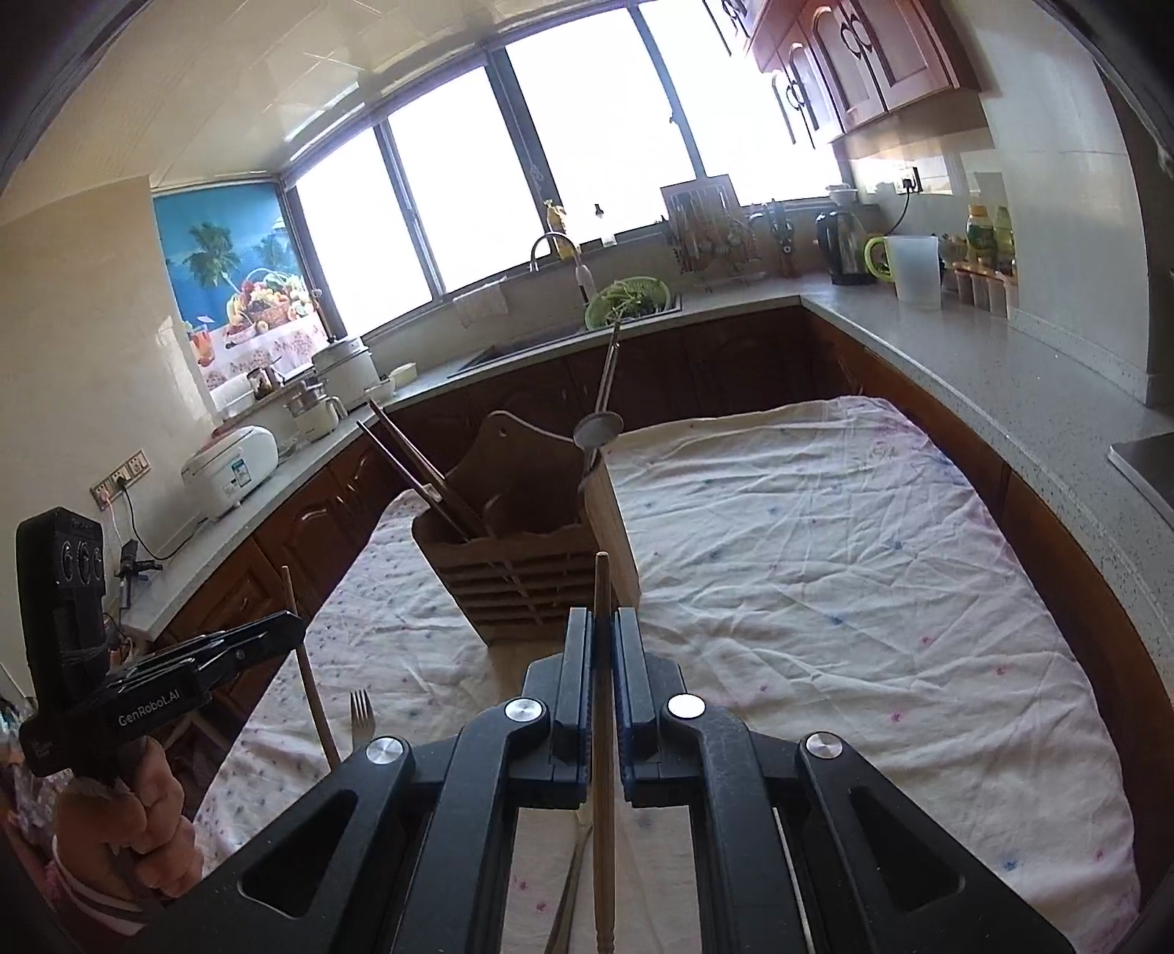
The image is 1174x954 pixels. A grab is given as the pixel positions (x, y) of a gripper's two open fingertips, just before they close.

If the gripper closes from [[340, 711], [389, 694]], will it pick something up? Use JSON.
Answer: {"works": true}

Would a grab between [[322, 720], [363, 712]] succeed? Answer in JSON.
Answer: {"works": false, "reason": "finger_hits_object"}

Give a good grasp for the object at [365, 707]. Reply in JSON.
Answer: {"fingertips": [[343, 710], [387, 699]]}

